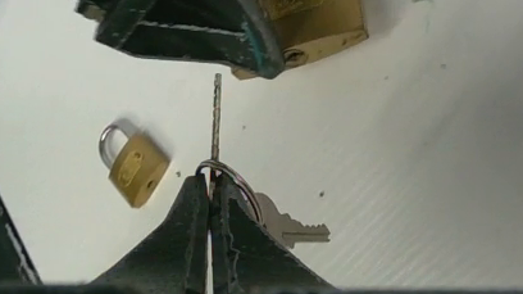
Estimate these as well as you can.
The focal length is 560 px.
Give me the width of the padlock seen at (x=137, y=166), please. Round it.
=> 4 centimeters
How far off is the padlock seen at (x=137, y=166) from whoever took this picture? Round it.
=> 34 centimeters
